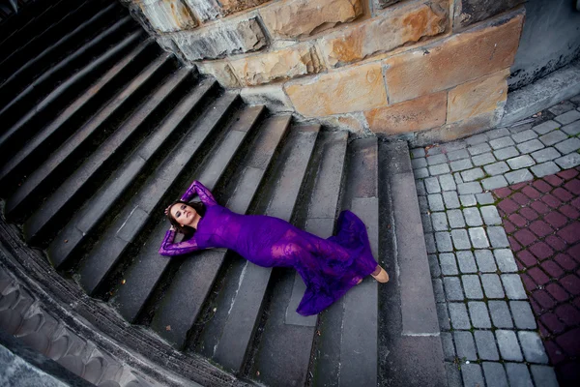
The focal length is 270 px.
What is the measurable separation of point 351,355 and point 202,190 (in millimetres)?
1985

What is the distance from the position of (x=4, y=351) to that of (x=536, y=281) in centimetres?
342

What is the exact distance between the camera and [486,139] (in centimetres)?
334

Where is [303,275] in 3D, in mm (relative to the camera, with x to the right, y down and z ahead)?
(109, 680, 2234)

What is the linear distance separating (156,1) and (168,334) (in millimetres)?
3790

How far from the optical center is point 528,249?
2.40m

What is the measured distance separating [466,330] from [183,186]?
3.00 m

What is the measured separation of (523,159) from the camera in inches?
117

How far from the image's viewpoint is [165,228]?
271 cm

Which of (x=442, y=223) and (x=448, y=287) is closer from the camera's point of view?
(x=448, y=287)

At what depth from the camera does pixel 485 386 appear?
75.4 inches

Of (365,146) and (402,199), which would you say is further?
(365,146)

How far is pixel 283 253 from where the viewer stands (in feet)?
7.25

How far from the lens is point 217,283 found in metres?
2.41

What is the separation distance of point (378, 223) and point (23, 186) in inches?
141

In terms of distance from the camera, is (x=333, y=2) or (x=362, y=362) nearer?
(x=362, y=362)

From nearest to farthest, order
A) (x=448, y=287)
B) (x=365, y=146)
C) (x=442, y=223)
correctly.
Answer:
(x=448, y=287) → (x=442, y=223) → (x=365, y=146)

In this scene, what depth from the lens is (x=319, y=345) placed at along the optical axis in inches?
83.0

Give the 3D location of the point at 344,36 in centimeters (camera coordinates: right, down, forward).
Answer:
(57, -163, 279)

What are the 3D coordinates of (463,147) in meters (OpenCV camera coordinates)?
(2.19, -0.58, 3.39)

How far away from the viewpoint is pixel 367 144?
3.55 meters

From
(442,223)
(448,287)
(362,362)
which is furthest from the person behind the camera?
(442,223)

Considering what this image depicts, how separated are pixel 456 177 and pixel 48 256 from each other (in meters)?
4.22
